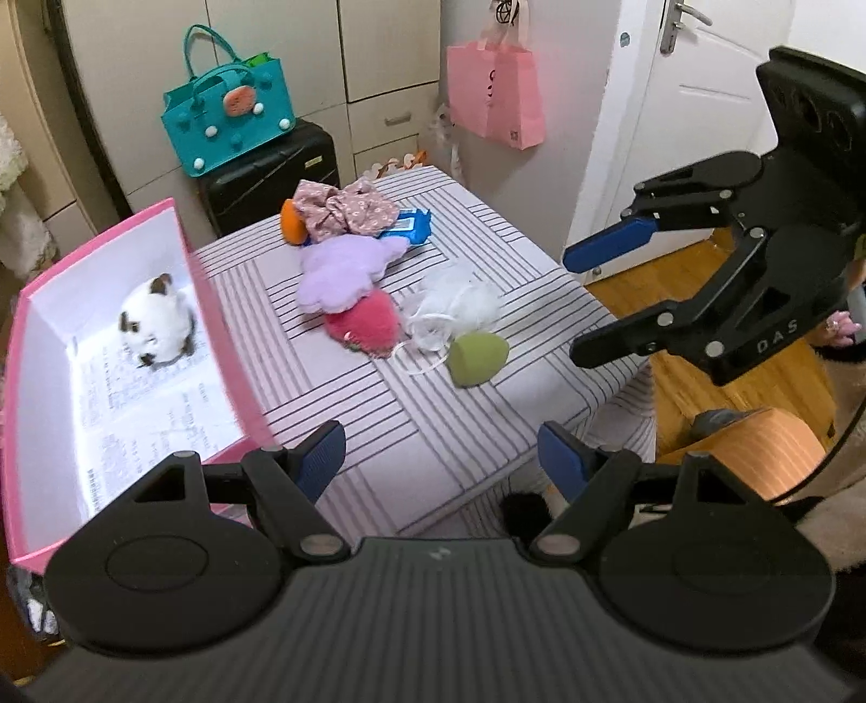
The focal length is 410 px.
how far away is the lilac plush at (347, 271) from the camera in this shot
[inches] 12.6 inches
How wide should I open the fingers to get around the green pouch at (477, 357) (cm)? 5.5 centimetres
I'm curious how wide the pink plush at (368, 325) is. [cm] 5.4 centimetres
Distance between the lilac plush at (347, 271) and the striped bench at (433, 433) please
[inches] 5.8 inches
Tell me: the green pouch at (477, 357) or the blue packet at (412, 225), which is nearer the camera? The green pouch
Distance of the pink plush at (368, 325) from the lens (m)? 0.323 metres
